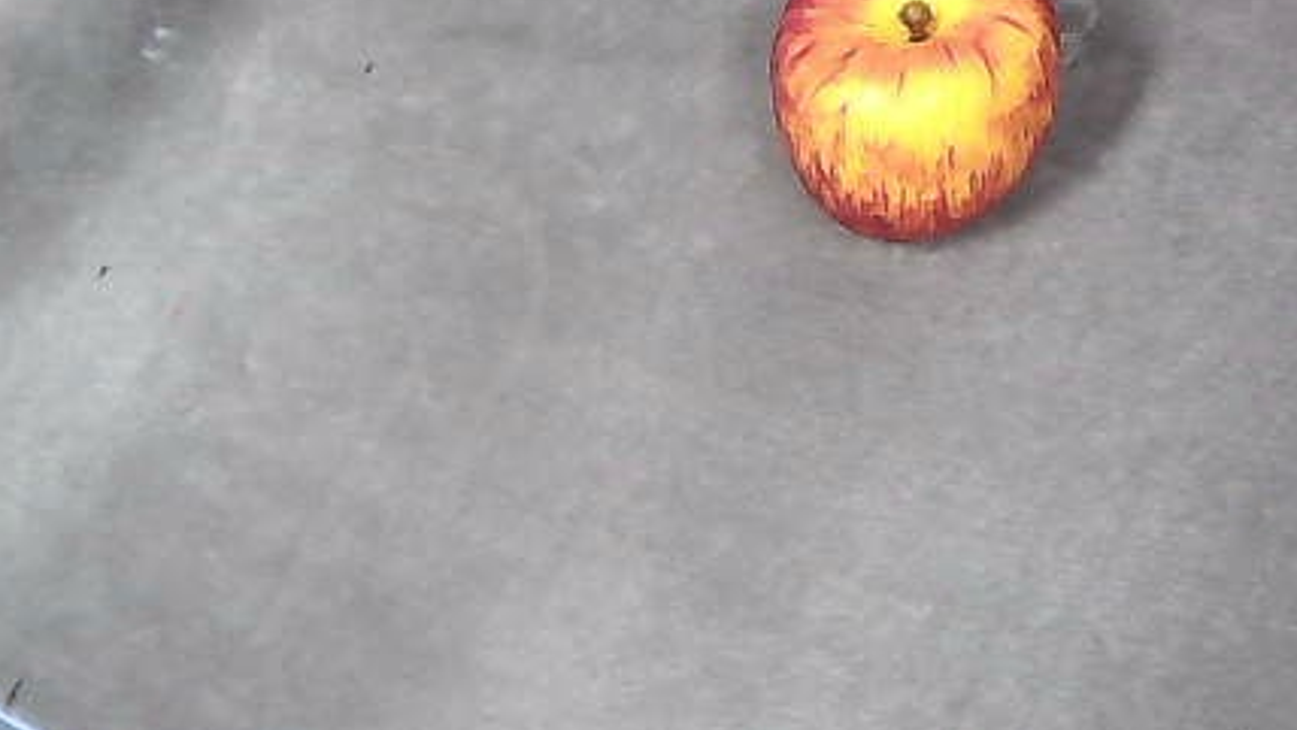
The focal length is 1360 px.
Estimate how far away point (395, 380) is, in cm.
43.3
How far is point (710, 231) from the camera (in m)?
0.407
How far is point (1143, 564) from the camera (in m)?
0.325
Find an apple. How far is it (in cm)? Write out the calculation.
Position in the image: (913, 65)
Edge pixels: (771, 77), (1059, 77)
Apparent size = 1059 - 771 = 288 px
Physical size ~ 6.8 cm
Distance = focal length * physical size / apparent size = 1360 * 6.8 / 288 = 32.1 cm
